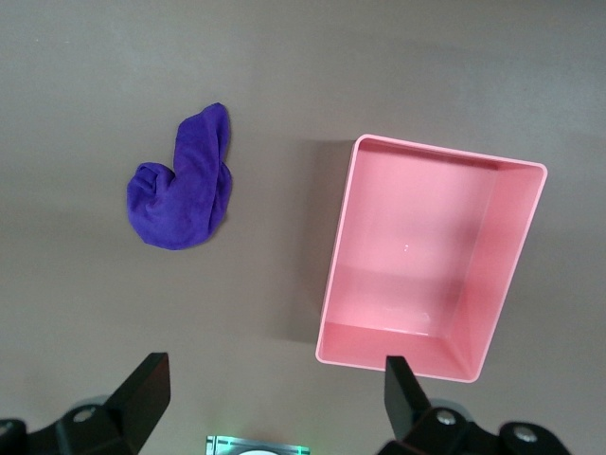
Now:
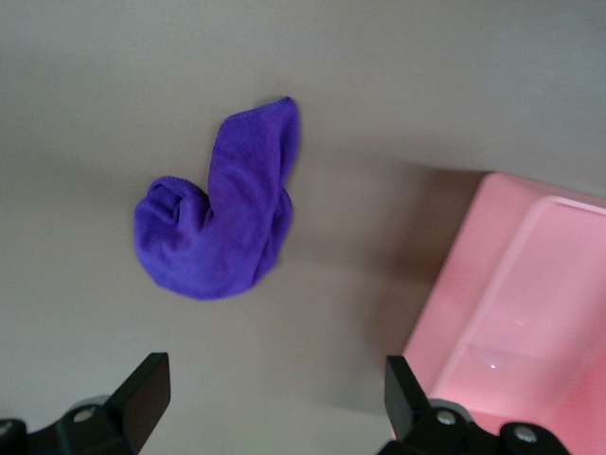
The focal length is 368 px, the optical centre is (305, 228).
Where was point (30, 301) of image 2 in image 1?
[56, 266]
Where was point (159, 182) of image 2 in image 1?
[143, 165]
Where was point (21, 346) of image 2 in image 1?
[48, 304]
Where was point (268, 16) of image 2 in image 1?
[202, 57]
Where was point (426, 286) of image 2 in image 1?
[332, 227]
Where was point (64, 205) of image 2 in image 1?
[81, 189]
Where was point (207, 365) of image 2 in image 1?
[184, 308]
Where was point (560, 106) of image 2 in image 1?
[389, 93]
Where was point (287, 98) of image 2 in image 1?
[218, 103]
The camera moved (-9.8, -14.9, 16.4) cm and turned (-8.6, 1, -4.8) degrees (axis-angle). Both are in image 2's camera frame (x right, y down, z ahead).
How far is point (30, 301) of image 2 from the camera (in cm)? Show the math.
Same point in image 1: (56, 266)
Lens distortion: small
With the camera's turn undone = (56, 266) rotated by (8.6, -1, 4.8) degrees = (46, 189)
Disparity in y = 189 - 301 = -112 px
Pixels from centre = 189 - 228 = -39 px
Depth = (focal length * move down - pixels from centre * move ahead) / disparity = (368 * (-14.9) - (-39) * 16.4) / (-112) = (-5483.2 - (-639.6)) / (-112) = -4843.6 / (-112) = 43.2 cm
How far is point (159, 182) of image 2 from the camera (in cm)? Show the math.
Same point in image 1: (143, 165)
Lens distortion: small
With the camera's turn undone = (143, 165) rotated by (8.6, -1, 4.8) degrees = (137, 91)
Disparity in y = 91 - 182 = -91 px
Pixels from centre = 91 - 228 = -137 px
Depth = (focal length * move down - pixels from centre * move ahead) / disparity = (368 * (-14.9) - (-137) * 16.4) / (-91) = (-5483.2 - (-2246.8)) / (-91) = -3236.4 / (-91) = 35.6 cm
